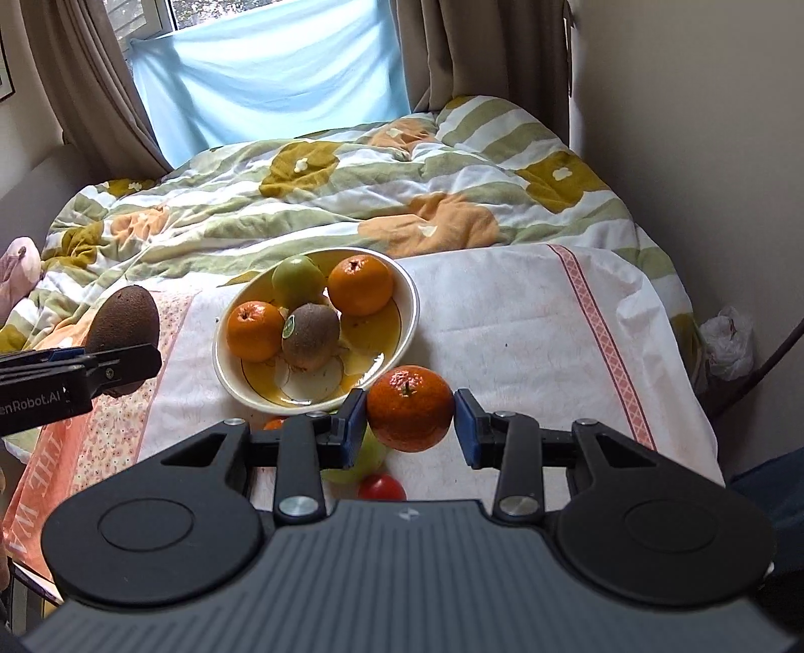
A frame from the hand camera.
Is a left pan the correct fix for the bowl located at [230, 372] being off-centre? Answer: yes
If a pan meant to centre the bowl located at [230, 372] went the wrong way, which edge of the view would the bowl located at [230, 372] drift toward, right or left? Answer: left
